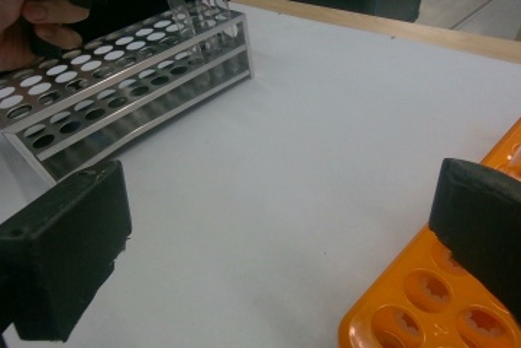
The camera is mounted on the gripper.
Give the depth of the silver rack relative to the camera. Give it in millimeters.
299
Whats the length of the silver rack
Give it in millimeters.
239
